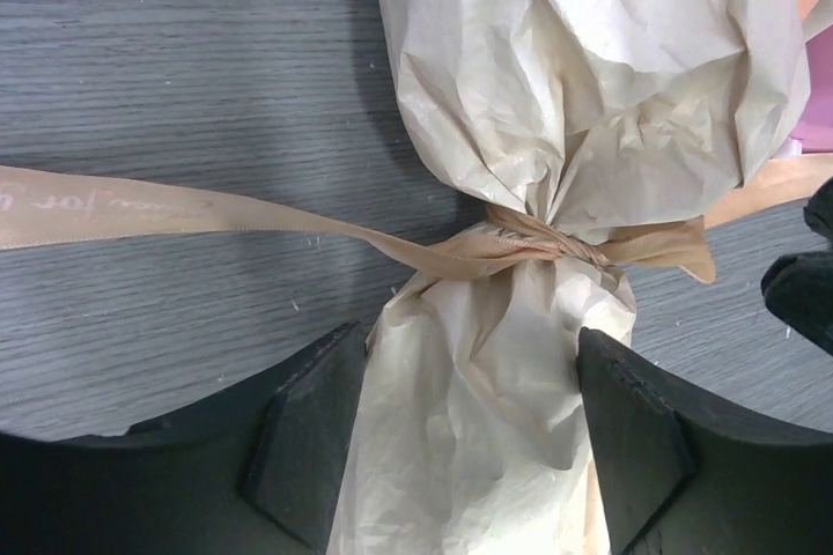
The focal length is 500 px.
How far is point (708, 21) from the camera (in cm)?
12.6
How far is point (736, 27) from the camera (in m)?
0.127
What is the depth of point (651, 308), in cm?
24.6
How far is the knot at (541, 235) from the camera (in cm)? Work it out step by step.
Physical size ~ 4.3 cm
Edges: (487, 210), (608, 266)
Size in the image = sqrt((608 - 487)**2 + (266 - 210)**2) = 133 px
Distance = focal length * physical size / size in the image = 500 * 4.3 / 133 = 16.2 cm
